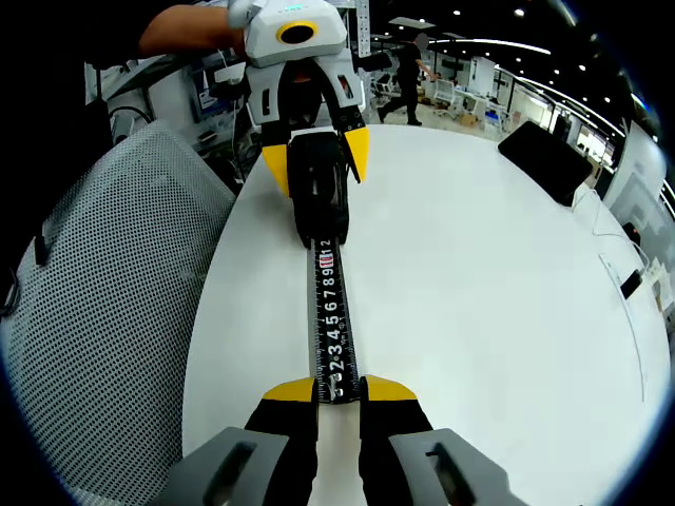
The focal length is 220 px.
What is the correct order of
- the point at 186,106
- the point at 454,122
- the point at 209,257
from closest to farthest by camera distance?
the point at 209,257
the point at 186,106
the point at 454,122

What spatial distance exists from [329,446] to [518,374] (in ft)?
0.470

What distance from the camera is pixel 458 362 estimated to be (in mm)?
128

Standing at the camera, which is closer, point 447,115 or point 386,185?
point 386,185

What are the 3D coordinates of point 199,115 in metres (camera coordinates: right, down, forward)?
(-1.508, -1.634, 1.630)

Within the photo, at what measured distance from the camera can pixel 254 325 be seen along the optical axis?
0.497 ft

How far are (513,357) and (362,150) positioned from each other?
0.209 m

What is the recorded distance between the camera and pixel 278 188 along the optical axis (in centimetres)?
26.0

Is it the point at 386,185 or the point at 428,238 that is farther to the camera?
the point at 386,185

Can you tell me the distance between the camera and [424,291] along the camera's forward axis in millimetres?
163

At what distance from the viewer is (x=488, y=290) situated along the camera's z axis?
159 mm

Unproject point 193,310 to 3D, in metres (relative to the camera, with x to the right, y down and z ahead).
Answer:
(-0.146, 0.043, 0.186)

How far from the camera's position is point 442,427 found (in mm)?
102

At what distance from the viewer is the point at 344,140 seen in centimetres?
16.6

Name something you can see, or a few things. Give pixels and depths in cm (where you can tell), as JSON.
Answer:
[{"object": "black tape measure case", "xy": [317, 190], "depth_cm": 16.7}, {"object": "grey mesh chair", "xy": [107, 286]}]

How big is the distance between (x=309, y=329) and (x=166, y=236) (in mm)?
173

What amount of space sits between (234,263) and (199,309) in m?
0.054

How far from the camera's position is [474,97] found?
2.637 m
